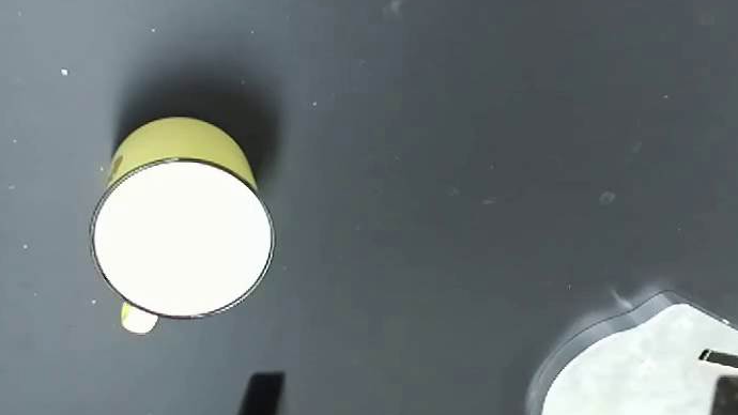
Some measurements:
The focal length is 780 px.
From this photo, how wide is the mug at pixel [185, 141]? The mug at pixel [185, 141] has a width of 3.6 in.
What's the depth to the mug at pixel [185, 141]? In camera coordinates, the mug at pixel [185, 141] has a depth of 16.7 in.
